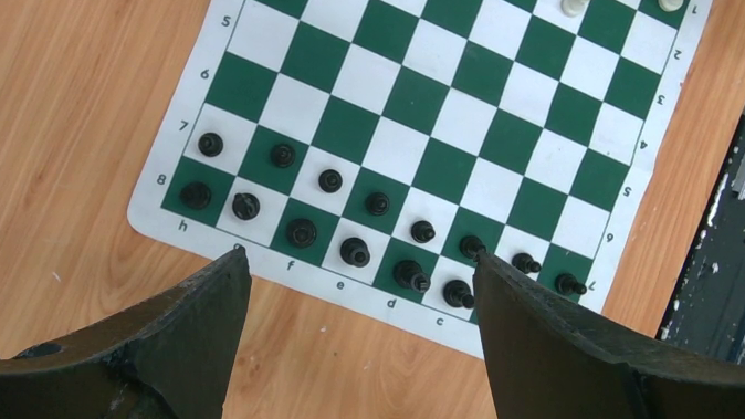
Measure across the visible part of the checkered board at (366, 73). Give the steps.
Physical span: about 33.4 cm
Edges: (207, 15), (649, 177)
Apparent span = sqrt((649 - 207)^2 + (177 - 15)^2) = 471 px
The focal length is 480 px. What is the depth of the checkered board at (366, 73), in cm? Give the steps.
Depth = focal length * physical span / apparent span = 480 * 33.4 / 471 = 34.0 cm
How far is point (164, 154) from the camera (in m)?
0.309
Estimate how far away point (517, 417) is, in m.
0.109
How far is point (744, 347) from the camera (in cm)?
36.5
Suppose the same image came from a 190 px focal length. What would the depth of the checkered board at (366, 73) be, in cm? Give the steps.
Depth = focal length * physical span / apparent span = 190 * 33.4 / 471 = 13.5 cm
